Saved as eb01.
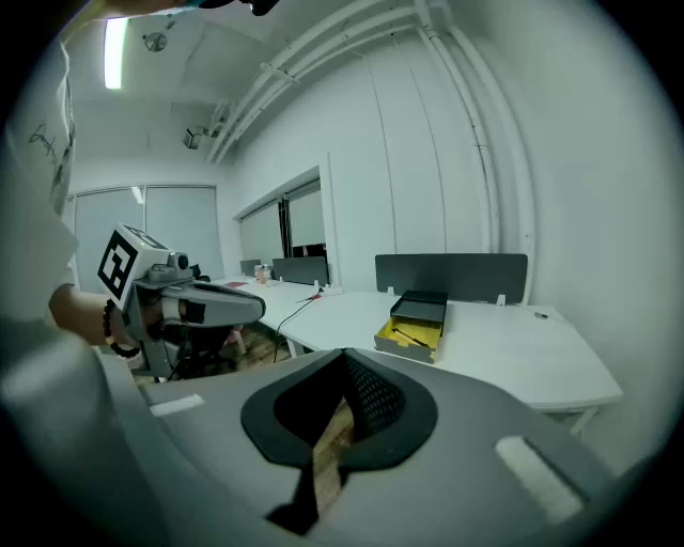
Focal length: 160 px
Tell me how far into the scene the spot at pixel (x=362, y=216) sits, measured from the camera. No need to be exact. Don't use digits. One hundred eight centimetres
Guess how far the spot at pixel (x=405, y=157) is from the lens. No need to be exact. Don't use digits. Eighty-three centimetres
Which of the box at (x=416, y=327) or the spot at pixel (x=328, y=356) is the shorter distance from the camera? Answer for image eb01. The spot at pixel (x=328, y=356)
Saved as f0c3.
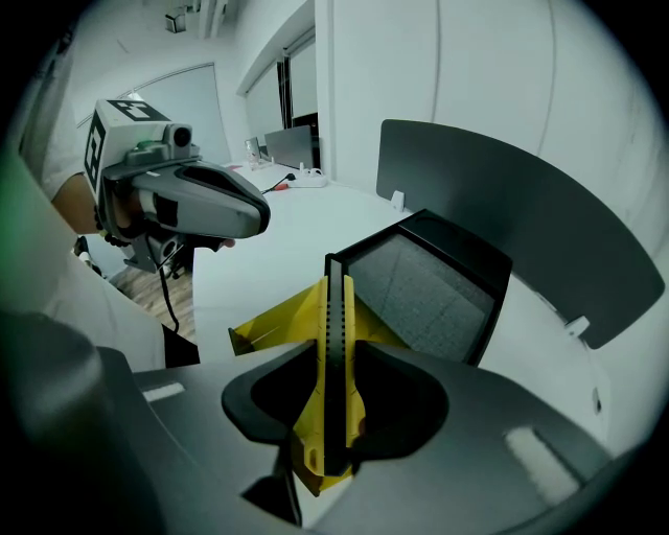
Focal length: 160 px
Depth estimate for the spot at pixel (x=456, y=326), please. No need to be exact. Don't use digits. Fourteen centimetres
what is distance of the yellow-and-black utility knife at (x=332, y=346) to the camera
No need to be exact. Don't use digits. Eleven centimetres
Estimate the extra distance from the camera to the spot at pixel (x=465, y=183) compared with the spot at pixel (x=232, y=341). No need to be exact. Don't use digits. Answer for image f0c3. Twelve centimetres
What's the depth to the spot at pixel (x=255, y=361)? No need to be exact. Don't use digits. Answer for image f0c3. Seven centimetres
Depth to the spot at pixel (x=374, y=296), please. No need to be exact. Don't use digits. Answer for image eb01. Ninety-six centimetres
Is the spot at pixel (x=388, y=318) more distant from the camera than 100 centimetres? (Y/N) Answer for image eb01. N
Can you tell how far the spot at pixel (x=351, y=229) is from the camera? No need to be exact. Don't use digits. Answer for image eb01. One hundred fifteen centimetres
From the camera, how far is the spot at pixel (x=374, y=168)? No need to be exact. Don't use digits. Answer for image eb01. Ninety-six centimetres
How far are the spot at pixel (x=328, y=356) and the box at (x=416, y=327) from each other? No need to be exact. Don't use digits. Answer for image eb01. Fifty-seven centimetres
